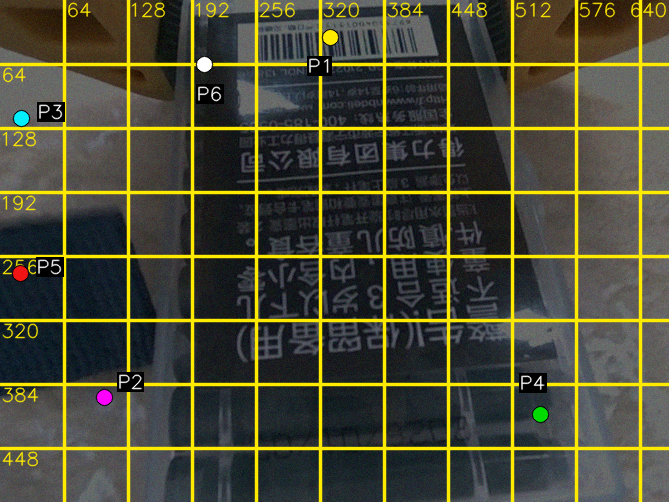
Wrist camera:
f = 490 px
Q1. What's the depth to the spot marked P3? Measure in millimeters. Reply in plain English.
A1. Its depth is about 96 mm.

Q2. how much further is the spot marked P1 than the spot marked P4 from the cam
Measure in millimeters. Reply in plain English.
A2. Around 21 mm deeper.

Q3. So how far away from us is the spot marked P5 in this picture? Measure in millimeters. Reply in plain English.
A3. 72 mm from the camera.

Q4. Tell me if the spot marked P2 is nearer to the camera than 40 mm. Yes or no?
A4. no

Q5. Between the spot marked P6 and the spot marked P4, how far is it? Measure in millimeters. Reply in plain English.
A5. Best guess: 72 mm.

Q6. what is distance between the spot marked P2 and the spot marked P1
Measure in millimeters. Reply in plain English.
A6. Estimated: 67 mm.

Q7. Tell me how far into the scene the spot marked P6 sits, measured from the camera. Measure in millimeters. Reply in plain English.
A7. Maybe 80 mm.

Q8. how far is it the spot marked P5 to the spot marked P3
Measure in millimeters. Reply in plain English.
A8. Estimated: 41 mm.

